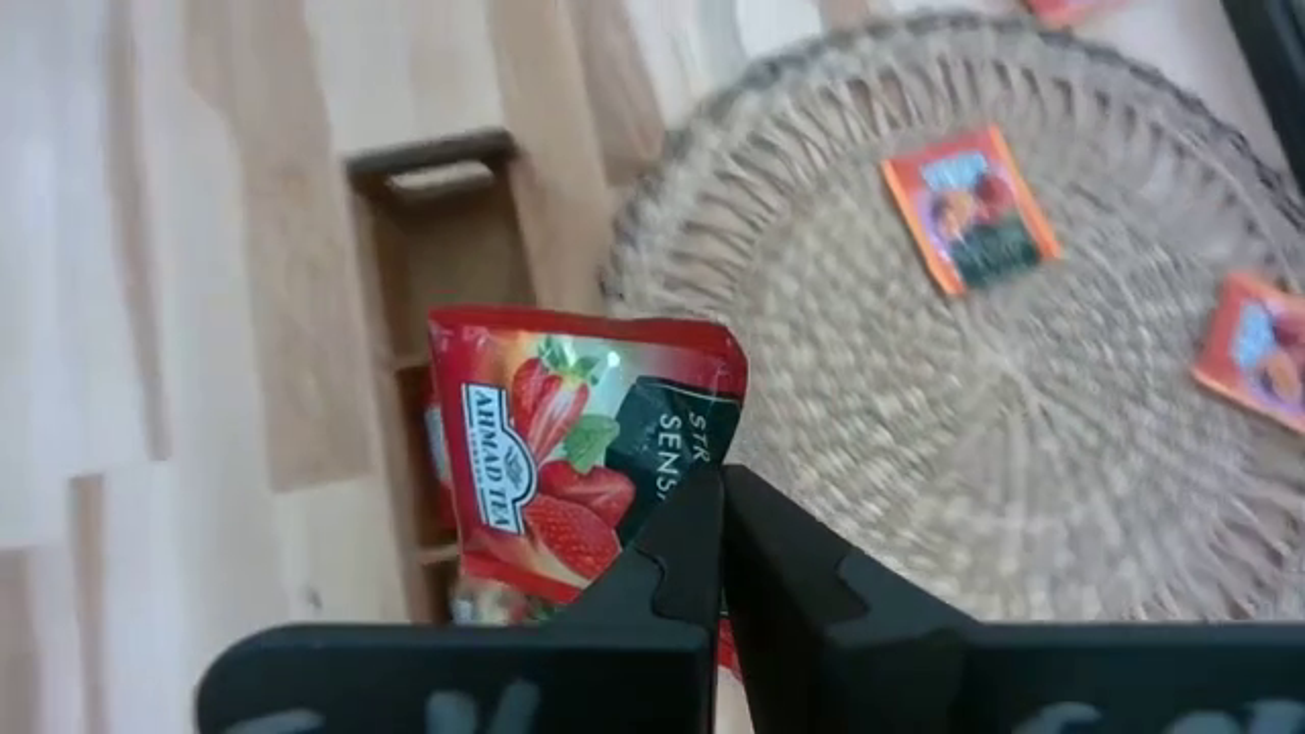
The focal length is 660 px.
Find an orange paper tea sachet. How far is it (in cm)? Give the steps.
Position in the image: (981, 231)
Edge pixels: (940, 143), (1002, 276)
Size in the image = sqrt((1002 - 940)^2 + (276 - 143)^2) = 147 px
Real size: about 7.5 cm
Distance = focal length * real size / size in the image = 660 * 7.5 / 147 = 33.7 cm
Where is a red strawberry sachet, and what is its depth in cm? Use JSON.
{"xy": [592, 406], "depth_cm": 11.8}
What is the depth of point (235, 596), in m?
0.288
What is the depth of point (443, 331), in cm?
12.9
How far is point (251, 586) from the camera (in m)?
0.289
